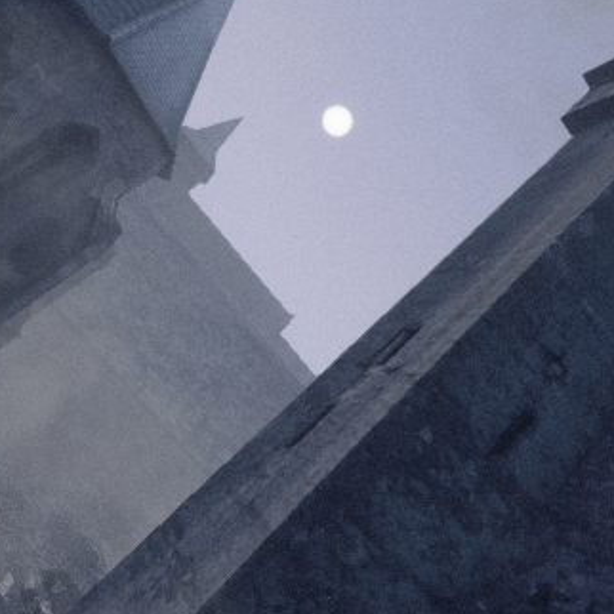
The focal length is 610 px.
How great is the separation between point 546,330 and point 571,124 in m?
6.63

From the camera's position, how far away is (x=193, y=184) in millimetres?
44964

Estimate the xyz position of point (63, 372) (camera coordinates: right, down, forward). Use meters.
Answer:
(-9.24, 2.42, 25.23)

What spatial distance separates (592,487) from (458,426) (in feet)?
6.16

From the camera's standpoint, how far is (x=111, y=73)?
12.4 m

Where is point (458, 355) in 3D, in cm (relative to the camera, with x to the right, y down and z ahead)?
(190, 58, 740)

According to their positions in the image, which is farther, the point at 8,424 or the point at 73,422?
the point at 73,422

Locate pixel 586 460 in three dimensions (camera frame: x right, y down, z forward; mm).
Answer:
(3733, 2012, 7875)

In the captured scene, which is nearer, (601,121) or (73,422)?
(601,121)

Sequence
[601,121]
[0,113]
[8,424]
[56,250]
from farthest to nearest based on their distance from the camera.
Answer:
1. [8,424]
2. [56,250]
3. [601,121]
4. [0,113]

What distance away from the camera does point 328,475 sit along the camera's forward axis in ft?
22.6

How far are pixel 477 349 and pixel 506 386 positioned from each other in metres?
0.62

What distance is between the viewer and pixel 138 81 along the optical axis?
1282 cm

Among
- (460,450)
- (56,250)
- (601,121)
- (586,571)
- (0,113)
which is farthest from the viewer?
(56,250)

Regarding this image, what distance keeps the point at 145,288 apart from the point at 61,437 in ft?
31.7

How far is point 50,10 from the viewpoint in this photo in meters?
11.9

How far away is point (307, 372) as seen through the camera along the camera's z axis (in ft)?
155

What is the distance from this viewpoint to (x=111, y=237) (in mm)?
13258

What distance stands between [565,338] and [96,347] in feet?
69.0

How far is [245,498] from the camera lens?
8.10 meters

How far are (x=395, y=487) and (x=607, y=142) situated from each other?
7.09m

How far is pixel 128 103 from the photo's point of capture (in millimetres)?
12888

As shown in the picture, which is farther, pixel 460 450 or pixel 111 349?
pixel 111 349
